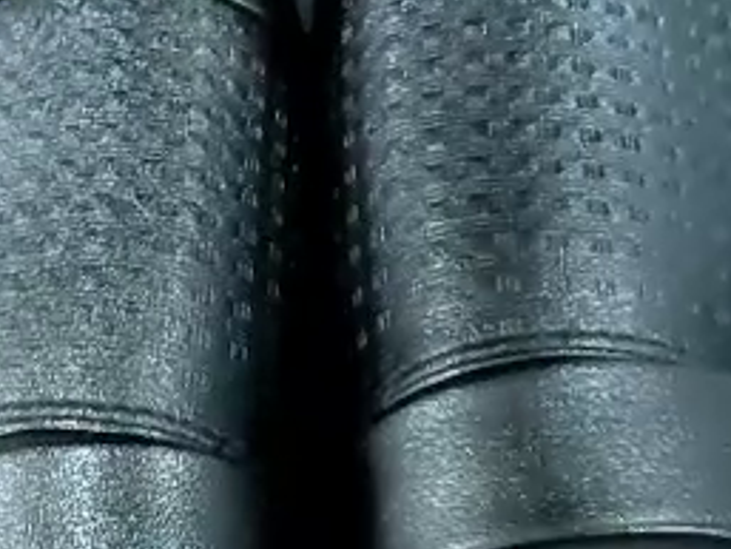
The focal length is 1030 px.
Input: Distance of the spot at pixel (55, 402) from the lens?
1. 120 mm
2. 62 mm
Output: 1. 120 mm
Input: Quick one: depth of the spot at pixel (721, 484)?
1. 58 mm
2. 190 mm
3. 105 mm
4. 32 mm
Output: 3. 105 mm
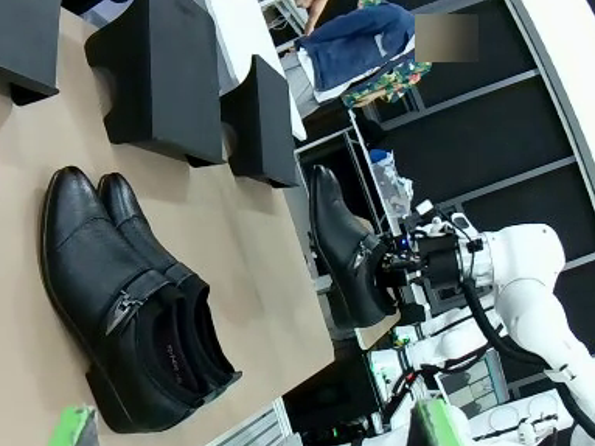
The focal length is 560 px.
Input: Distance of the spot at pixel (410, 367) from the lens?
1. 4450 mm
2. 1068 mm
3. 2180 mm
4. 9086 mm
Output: 3. 2180 mm
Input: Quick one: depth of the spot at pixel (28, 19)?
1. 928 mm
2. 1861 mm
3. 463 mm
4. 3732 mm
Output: 3. 463 mm
